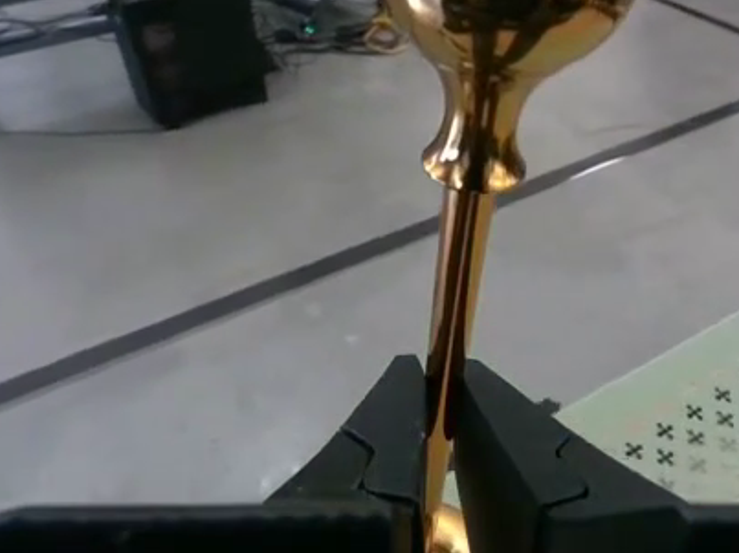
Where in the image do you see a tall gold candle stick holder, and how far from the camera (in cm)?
[499, 55], 7.5 cm

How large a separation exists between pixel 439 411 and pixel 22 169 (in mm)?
2507

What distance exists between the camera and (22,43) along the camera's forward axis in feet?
7.730

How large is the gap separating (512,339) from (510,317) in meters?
0.079

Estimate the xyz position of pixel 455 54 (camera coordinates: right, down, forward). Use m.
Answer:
(0.011, -0.029, 0.076)

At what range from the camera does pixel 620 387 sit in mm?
236

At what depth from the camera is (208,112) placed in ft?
7.785

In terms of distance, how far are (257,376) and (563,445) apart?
1.471 meters

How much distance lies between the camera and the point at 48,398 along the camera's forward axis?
1480 mm

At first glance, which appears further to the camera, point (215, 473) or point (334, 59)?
point (334, 59)

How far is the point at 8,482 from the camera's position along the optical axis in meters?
1.320

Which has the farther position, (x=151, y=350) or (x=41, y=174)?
(x=41, y=174)

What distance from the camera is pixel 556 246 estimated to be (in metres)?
1.779

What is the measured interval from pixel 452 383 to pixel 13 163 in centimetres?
256.8

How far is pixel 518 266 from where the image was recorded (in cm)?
173.1

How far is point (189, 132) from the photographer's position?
7.635ft

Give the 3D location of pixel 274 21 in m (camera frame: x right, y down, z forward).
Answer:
(-0.457, -1.229, 2.864)

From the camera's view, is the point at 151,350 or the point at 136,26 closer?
the point at 151,350
